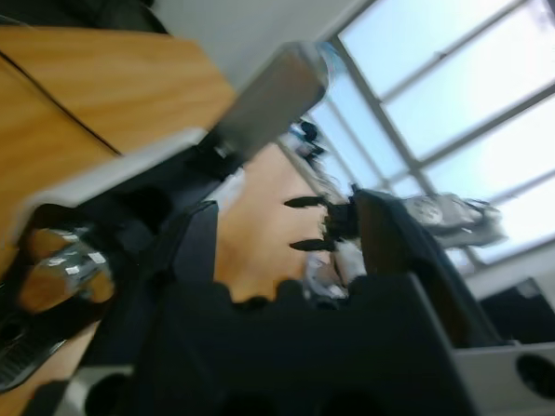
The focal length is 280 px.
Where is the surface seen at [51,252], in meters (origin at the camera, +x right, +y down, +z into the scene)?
(-0.149, 0.029, 0.180)

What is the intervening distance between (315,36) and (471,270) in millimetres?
2247

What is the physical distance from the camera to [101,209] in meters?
0.183

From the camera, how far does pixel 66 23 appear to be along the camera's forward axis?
4.977 feet

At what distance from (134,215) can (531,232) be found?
2817 millimetres

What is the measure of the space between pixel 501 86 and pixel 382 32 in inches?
34.35

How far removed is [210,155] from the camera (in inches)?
10.87

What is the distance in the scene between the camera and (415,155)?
216.8 centimetres

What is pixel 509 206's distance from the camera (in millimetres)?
2087

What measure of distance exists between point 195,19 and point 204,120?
1.730 metres

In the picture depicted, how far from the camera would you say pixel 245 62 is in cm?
201.8

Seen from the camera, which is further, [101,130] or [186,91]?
[186,91]

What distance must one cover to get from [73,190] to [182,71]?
0.684m

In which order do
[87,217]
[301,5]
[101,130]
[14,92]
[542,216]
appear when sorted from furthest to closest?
[542,216] > [301,5] > [101,130] > [14,92] > [87,217]

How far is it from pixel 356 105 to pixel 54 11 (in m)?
1.937

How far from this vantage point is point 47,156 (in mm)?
378

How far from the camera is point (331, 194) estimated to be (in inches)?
19.07

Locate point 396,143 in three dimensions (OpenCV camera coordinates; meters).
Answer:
(0.927, -0.500, 2.183)

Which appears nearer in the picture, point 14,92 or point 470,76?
point 14,92

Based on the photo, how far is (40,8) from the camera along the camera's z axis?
1426 millimetres

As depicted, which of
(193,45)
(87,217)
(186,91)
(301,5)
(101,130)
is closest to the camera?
(87,217)

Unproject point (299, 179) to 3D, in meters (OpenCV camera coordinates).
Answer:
(0.081, -0.106, 1.024)

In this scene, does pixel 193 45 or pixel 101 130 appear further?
pixel 193 45
